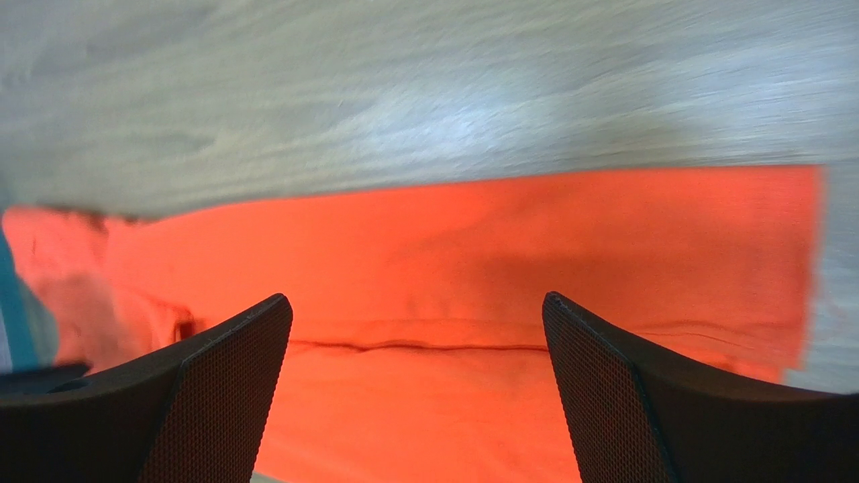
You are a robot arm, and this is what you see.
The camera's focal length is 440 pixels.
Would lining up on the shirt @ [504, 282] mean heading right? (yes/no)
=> yes
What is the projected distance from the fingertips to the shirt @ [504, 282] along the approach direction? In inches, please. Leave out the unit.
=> 2.0
